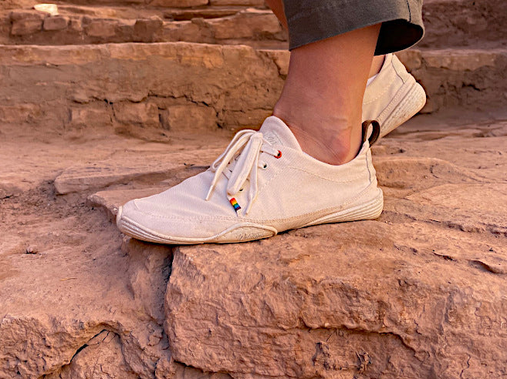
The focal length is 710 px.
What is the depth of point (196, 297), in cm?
65.7
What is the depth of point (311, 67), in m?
0.715
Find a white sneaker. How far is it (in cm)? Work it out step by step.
Position in the image: (255, 194)
Opposite edges: (116, 218), (374, 173)
Size in pixels = √((374 − 116)² + (218 − 173)²) = 262 px
True size ≈ 26.3 cm
Distance = focal length × true size / size in pixels = 710 × 26.3 / 262 = 71.3 cm
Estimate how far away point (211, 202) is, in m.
0.706
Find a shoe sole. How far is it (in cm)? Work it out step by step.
Position in the image: (255, 229)
Opposite edges: (123, 231), (381, 210)
Size in pixels = √((381 − 123)² + (231 − 210)²) = 259 px
True size ≈ 25.7 cm
Distance = focal length × true size / size in pixels = 710 × 25.7 / 259 = 70.5 cm
